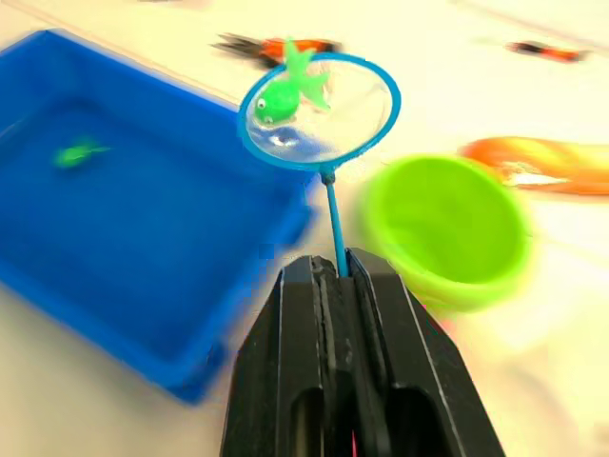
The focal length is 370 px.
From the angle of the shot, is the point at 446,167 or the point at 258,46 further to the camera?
the point at 258,46

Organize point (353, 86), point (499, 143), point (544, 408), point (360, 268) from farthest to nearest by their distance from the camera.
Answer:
1. point (499, 143)
2. point (544, 408)
3. point (353, 86)
4. point (360, 268)

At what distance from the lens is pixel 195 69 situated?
0.42 metres

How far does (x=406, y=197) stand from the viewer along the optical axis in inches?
11.19

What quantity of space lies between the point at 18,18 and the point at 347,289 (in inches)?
22.64

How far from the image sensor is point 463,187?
27.0cm

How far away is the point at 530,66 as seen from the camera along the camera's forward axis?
17.88 inches

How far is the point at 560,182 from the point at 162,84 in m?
0.36

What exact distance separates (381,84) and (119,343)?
186 millimetres

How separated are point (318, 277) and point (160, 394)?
0.675ft

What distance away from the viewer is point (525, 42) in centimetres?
48.2

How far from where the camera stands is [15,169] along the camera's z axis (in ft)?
1.05

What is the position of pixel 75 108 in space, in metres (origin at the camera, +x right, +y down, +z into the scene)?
(-0.225, -0.116, 0.365)

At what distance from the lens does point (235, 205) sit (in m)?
0.31

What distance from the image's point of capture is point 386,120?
16.1 centimetres

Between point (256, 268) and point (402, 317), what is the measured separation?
17.1 cm

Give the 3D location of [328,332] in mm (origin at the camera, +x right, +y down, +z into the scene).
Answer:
(4, 19, 65)

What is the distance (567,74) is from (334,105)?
16.84 inches

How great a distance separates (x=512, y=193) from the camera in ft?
0.82

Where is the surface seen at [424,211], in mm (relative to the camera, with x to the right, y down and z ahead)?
(95, -11, 294)

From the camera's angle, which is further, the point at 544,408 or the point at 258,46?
the point at 258,46

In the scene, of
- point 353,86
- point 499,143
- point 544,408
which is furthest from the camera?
point 499,143

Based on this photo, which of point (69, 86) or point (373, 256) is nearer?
point (373, 256)
